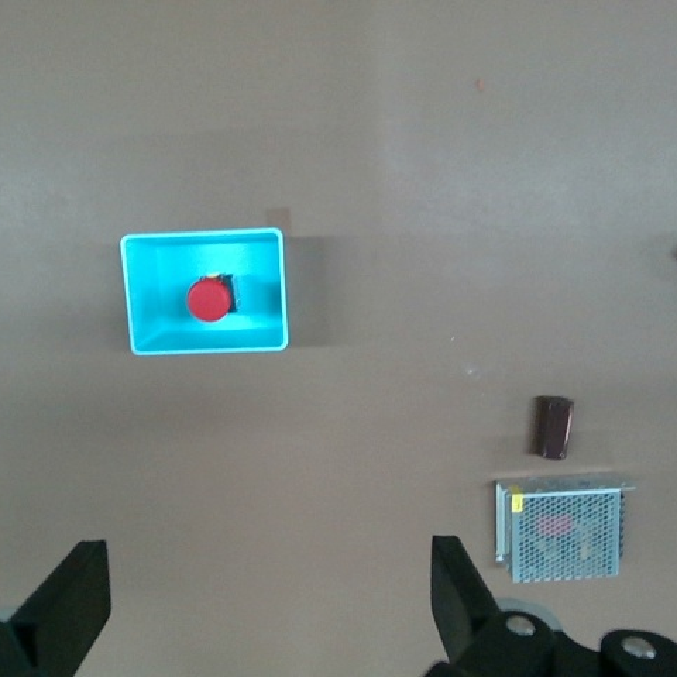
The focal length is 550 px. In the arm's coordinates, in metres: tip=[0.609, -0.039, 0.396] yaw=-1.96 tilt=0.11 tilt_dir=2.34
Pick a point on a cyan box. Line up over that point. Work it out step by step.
Cyan box: pixel (143, 333)
Where the gripper would land: (315, 329)
Error right in the image ≈ -0.161 m
Error up in the image ≈ 0.008 m
Image right, in the arm's axes = (cos(yaw), sin(yaw)) = (cos(-1.96), sin(-1.96)) = (-0.379, -0.925)
Image up, in the arm's axes = (-sin(yaw), cos(yaw)) = (0.925, -0.379)
Move = error right × image right + error up × image up = -0.161 × (-0.379, -0.925) + 0.008 × (0.925, -0.379) = (0.068, 0.146) m
Goal = tip + move = (0.609, -0.039) + (0.068, 0.146) = (0.677, 0.107) m
Length of the move = √(0.068² + 0.146²) = 0.161 m
Lined up to begin with (within 0.02 m)? 0.161 ≥ 0.02, so no
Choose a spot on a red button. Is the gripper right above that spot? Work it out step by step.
Red button: pixel (208, 299)
Where the gripper would land: (315, 329)
Error right in the image ≈ -0.092 m
Error up in the image ≈ 0.041 m
Image right, in the arm's axes = (cos(yaw), sin(yaw)) = (cos(-1.96), sin(-1.96)) = (-0.379, -0.925)
Image up, in the arm's axes = (-sin(yaw), cos(yaw)) = (0.925, -0.379)
Move = error right × image right + error up × image up = -0.092 × (-0.379, -0.925) + 0.041 × (0.925, -0.379) = (0.073, 0.070) m
Goal = tip + move = (0.609, -0.039) + (0.073, 0.070) = (0.682, 0.031) m
Length of the move = √(0.073² + 0.070²) = 0.101 m
Lined up (within 0.02 m)? 0.101 ≥ 0.02, so no
